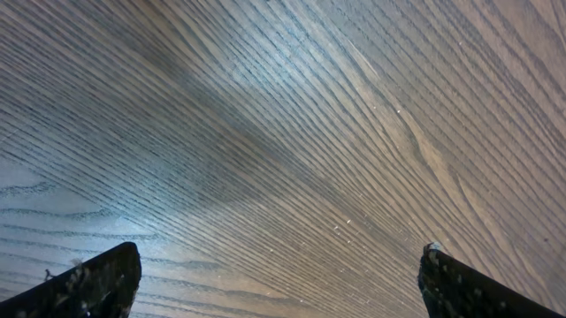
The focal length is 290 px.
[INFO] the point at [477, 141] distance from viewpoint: 22.4 cm
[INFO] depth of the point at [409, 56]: 18.0 cm
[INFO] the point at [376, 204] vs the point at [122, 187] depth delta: 5.8 cm
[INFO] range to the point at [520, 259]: 30.9 cm
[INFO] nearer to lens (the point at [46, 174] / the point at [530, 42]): The point at [46, 174]
